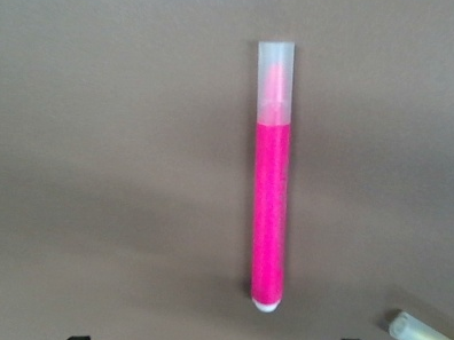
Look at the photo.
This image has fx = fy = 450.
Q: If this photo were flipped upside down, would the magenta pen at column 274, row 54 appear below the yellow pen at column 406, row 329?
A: yes
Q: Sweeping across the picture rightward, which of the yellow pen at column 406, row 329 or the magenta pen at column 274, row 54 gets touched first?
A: the magenta pen
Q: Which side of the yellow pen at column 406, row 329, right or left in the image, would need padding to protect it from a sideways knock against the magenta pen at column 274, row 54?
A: left
